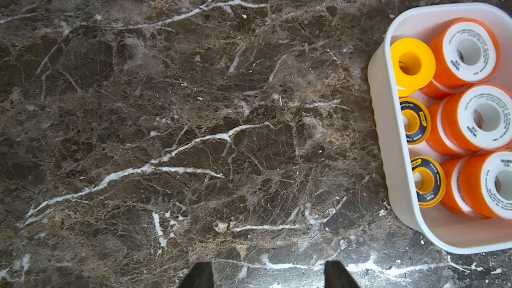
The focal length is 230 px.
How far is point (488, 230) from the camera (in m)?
0.251
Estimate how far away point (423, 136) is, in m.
0.283
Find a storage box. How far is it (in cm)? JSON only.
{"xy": [472, 242], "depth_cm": 23.1}
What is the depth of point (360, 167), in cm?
29.3
